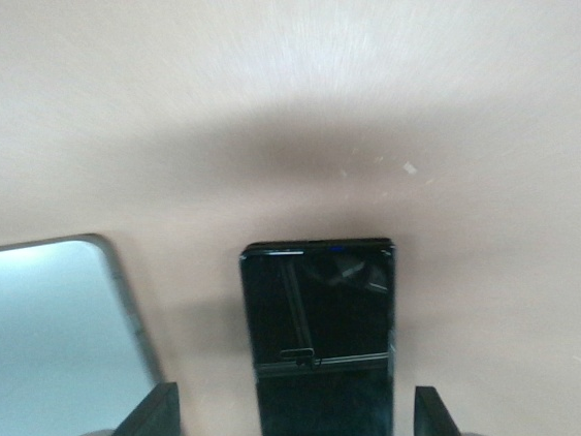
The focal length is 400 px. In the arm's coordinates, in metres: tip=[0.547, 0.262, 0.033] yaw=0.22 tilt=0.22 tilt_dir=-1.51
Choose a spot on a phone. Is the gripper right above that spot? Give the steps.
Phone: at (320, 363)
Where the gripper would land: (307, 351)
Gap right in the image ≈ 0.006 m
Gap up in the image ≈ -0.006 m
Image right, in the arm's axes = (cos(yaw), sin(yaw)) = (cos(0.22), sin(0.22)) = (0.976, 0.218)
Image up, in the arm's axes = (-sin(yaw), cos(yaw)) = (-0.218, 0.976)
Move = gap right × image right + gap up × image up = 0.006 × (0.976, 0.218) + (-0.006) × (-0.218, 0.976) = (0.007, -0.005) m
New position = tip + move = (0.547, 0.262) + (0.007, -0.005) = (0.554, 0.257) m
Distance to move = √(0.007² + (-0.005)²) = 0.009 m
Lined up (within 0.02 m)? 0.009 < 0.02, so yes
